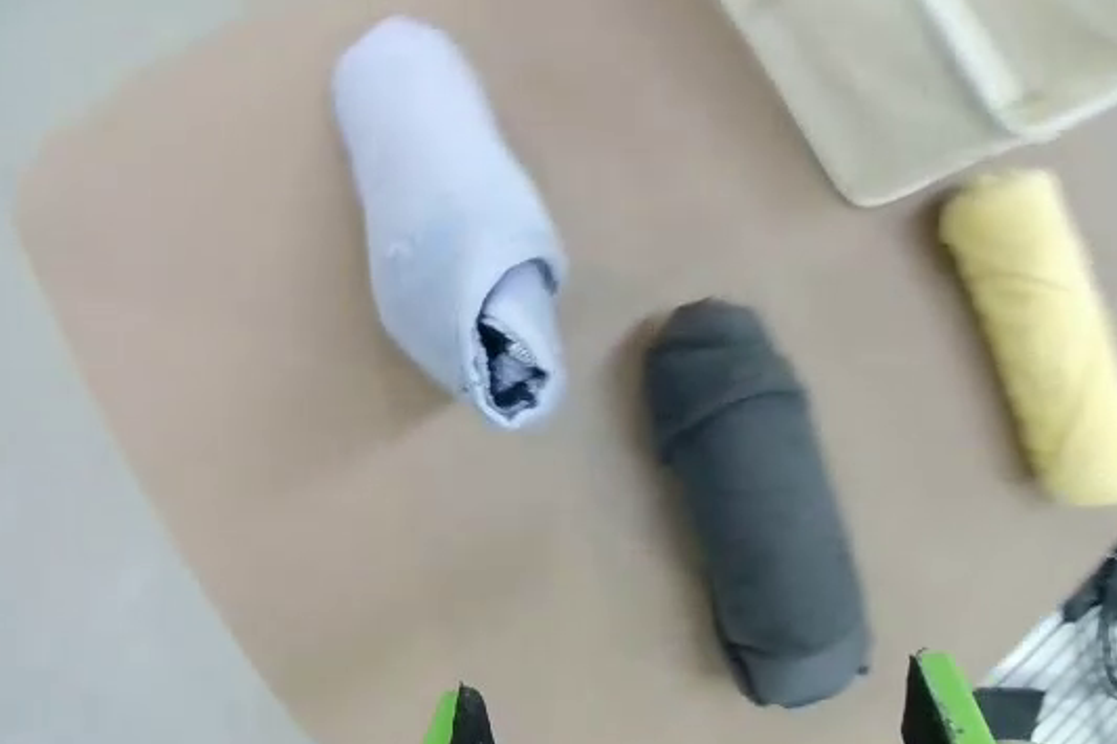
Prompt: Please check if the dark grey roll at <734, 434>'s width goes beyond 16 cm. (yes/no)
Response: No

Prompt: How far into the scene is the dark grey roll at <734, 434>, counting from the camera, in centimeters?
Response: Around 34.0 cm.

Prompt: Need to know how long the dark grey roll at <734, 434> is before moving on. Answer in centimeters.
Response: It comes to about 20.4 cm.

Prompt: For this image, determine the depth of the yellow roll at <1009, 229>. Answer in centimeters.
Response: The yellow roll at <1009, 229> sits about 38.7 cm away.

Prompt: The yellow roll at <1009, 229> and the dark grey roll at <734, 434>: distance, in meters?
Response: 0.220 m or so.

